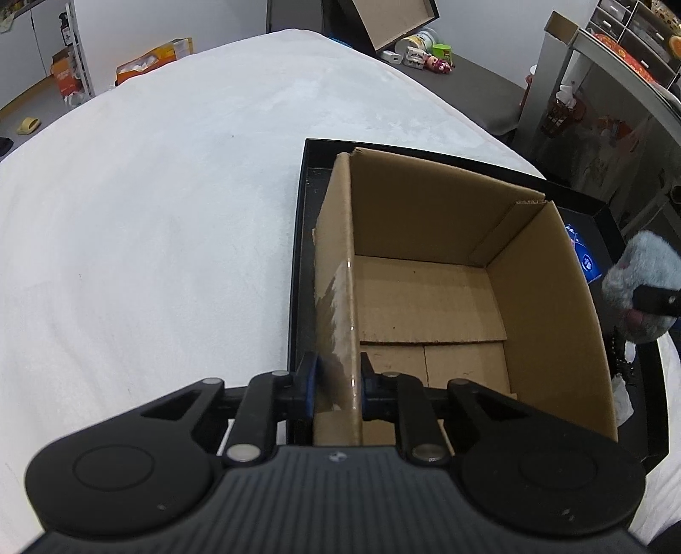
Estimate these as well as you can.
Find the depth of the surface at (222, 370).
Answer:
Looks like 0.197m.
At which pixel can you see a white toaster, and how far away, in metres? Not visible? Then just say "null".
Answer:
null
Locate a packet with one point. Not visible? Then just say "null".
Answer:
(585, 256)
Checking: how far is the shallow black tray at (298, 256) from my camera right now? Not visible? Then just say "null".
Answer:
Roughly 0.220m from the viewpoint.
